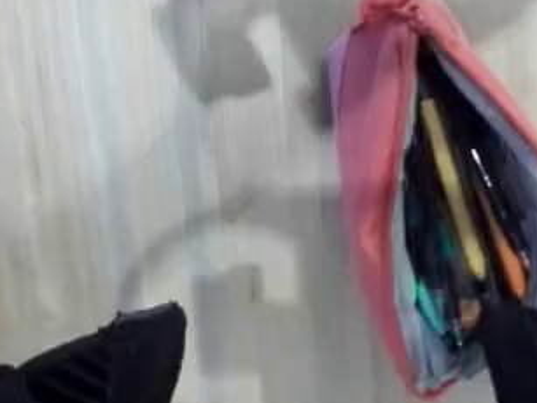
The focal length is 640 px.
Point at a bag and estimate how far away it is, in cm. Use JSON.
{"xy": [455, 186], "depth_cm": 37.9}
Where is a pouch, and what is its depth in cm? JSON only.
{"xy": [404, 27], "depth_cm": 30.9}
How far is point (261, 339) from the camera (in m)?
0.425
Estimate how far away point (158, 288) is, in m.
0.418
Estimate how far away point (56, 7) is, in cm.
38.5
